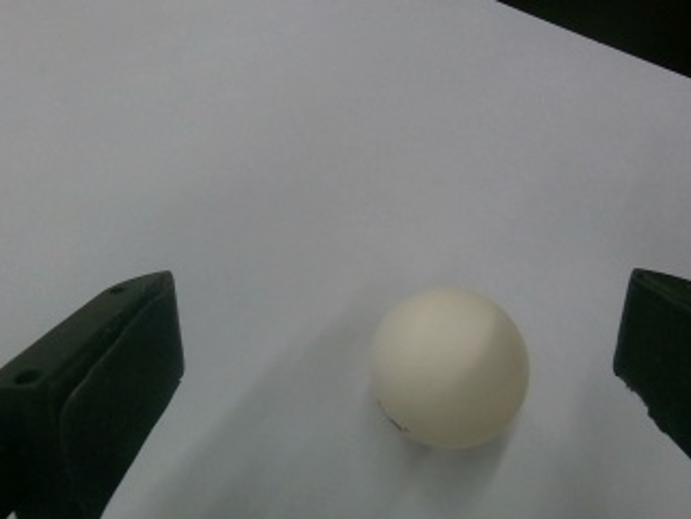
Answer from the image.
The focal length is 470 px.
(1) Give the depth of the surface at 150,169 relative to the camera. Give it in cm. Digits only.
Solution: 18.3
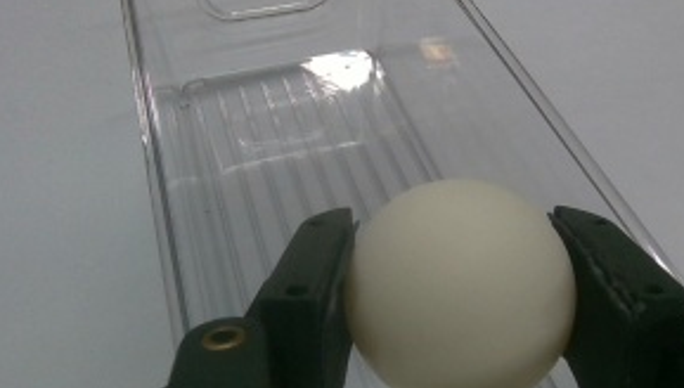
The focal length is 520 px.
(2) Give the depth of the surface at 88,50 relative to the camera. Give it in cm. Digits only.
Solution: 25.9
